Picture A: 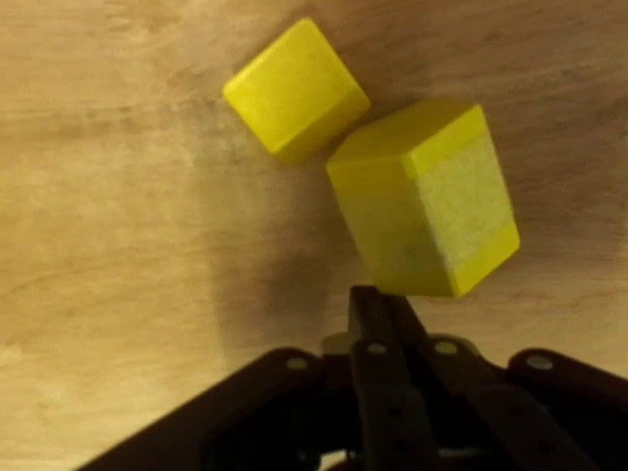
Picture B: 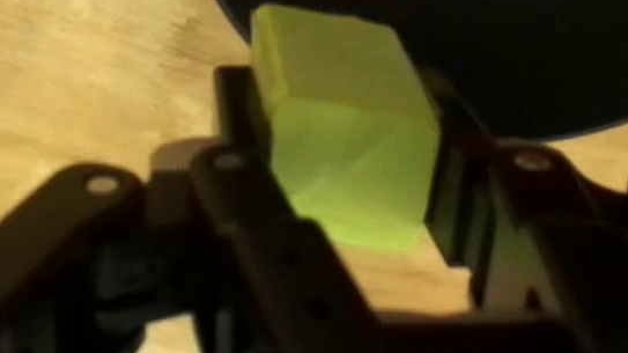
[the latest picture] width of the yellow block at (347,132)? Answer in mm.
29 millimeters
